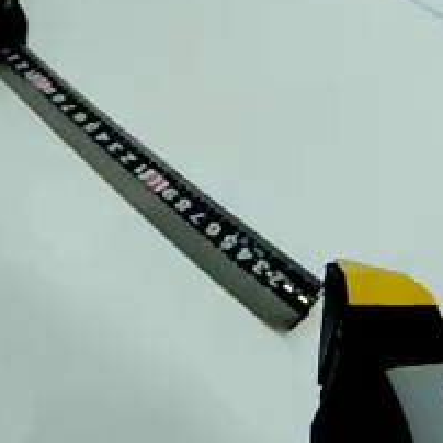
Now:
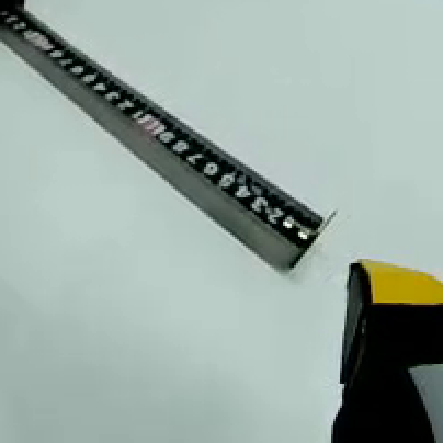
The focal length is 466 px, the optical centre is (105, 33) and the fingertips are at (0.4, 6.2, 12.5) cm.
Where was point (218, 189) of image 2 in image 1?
[219, 251]
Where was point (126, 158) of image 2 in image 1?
[126, 211]
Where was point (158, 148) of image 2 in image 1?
[160, 205]
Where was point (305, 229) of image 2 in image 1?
[305, 293]
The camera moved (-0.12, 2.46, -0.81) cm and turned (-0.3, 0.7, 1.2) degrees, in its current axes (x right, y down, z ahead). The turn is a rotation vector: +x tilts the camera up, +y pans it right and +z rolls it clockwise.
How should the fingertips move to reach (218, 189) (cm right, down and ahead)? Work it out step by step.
In image 1: (219, 251)
Lens distortion: too large to triangulate
Depth ≈ 20.6 cm
Right of the camera ≈ 5.3 cm
Down from the camera ≈ 7.4 cm
From the fingertips = (right, down, depth) − fingertips = (5.3, 7.4, 20.6) − (0.4, 6.2, 12.5) = (4.9, 1.2, 8.1) cm
Would the fingertips close on that exact spot? no
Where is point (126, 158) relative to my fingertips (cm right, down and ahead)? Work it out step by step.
In image 1: (126, 211)
Lens distortion: too large to triangulate
Depth ≈ 22.4 cm
Right of the camera ≈ 1.0 cm
Down from the camera ≈ 6.2 cm
From the fingertips = (right, down, depth) − fingertips = (1.0, 6.2, 22.4) − (0.4, 6.2, 12.5) = (0.6, 0.0, 9.9) cm
Would the fingertips close on that exact spot? no
